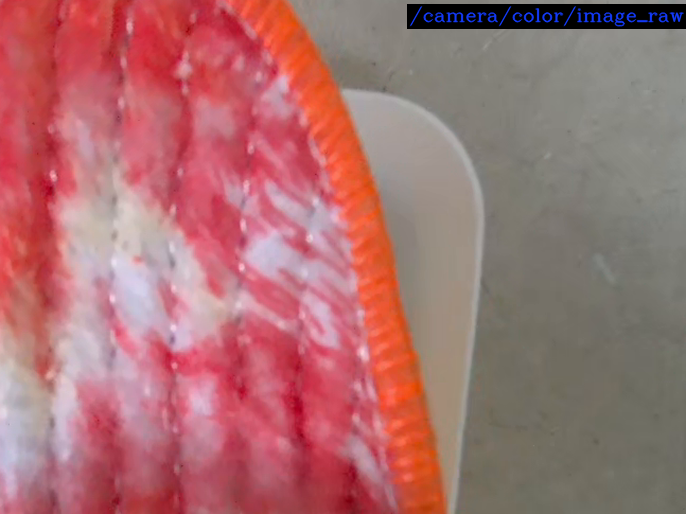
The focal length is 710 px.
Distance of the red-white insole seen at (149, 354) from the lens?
Looks like 0.087 meters.
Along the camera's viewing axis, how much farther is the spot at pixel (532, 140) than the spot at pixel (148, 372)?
About 0.127 meters further away.
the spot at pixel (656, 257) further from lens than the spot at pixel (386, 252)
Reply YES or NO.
YES
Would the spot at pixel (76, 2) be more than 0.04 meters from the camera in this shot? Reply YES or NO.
YES
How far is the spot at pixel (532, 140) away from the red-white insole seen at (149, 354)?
Roughly 0.150 meters in a straight line.
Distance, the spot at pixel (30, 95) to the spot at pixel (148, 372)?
About 0.035 meters apart.
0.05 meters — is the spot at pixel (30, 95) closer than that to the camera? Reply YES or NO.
NO
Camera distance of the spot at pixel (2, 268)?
It's about 0.082 meters away.
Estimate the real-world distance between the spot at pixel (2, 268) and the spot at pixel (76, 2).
Straight line: 0.032 meters.
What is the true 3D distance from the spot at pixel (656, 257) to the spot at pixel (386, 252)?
My estimate is 0.136 meters.
